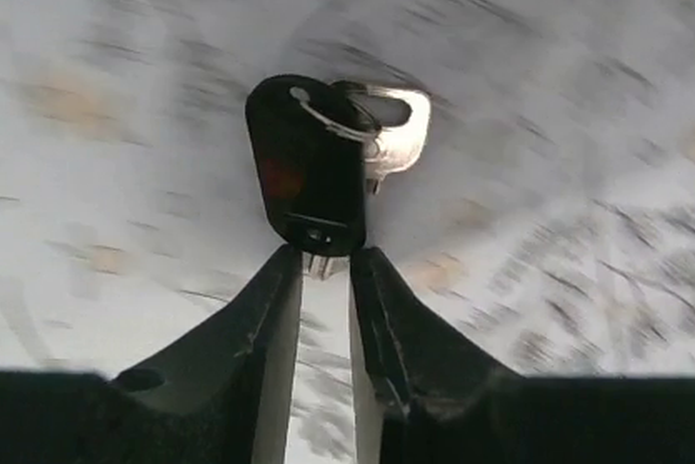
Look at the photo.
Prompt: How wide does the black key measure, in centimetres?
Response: I'd put it at 2.2 cm.

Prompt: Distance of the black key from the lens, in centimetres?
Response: 13.1 cm, roughly.

